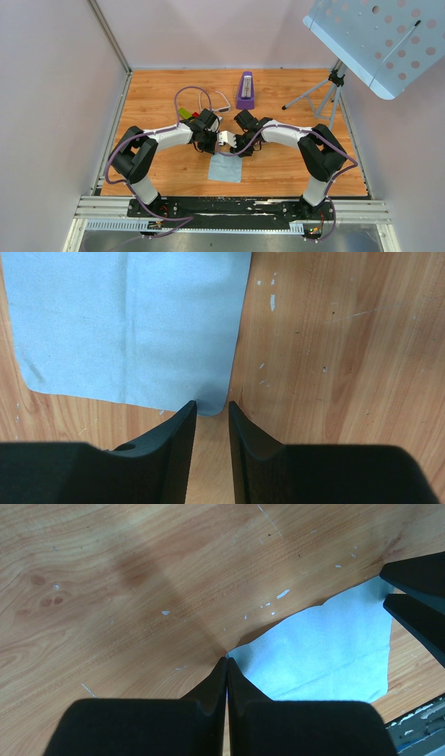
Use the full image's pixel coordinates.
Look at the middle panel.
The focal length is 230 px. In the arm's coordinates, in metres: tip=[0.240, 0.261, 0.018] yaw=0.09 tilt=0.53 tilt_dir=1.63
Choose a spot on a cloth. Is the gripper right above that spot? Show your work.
Cloth: at (130, 325)
Going straight down, the gripper lands at: (211, 404)
Gap right in the picture ≈ -0.047 m
Gap up in the picture ≈ 0.052 m
Picture right, in the arm's axes = (cos(yaw), sin(yaw)) = (cos(0.09), sin(0.09)) = (0.996, 0.090)
Picture up, in the arm's axes = (-sin(yaw), cos(yaw)) = (-0.090, 0.996)
Move = gap right × picture right + gap up × picture up = -0.047 × (0.996, 0.090) + 0.052 × (-0.090, 0.996) = (-0.051, 0.048) m
New position = tip + move = (0.240, 0.261) + (-0.051, 0.048) = (0.189, 0.309) m
Length of the move = √((-0.051)² + 0.048²) = 0.070 m
Lined up (within 0.02 m)? 0.070 ≥ 0.02, so no
